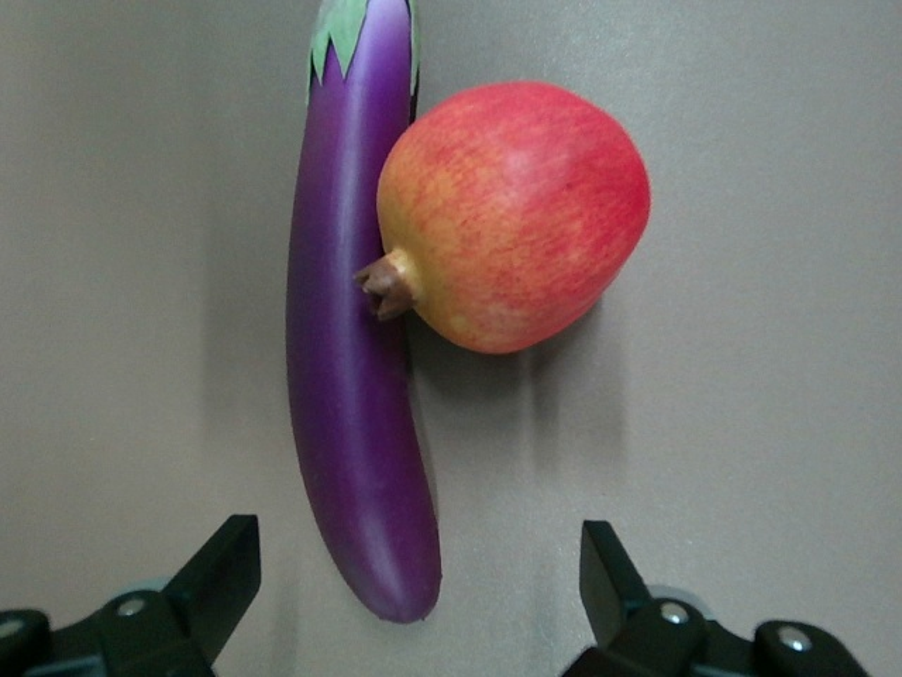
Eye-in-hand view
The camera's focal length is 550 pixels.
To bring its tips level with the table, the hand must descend 36 millimetres.
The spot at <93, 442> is 0 millimetres above the table.
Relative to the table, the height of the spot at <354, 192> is 39 millimetres.
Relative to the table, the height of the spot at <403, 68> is 27 millimetres.
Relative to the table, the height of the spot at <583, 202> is 69 millimetres.
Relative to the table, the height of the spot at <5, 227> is 0 millimetres.
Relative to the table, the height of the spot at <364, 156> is 38 millimetres.
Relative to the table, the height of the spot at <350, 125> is 38 millimetres.
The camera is 201 millimetres above the table.
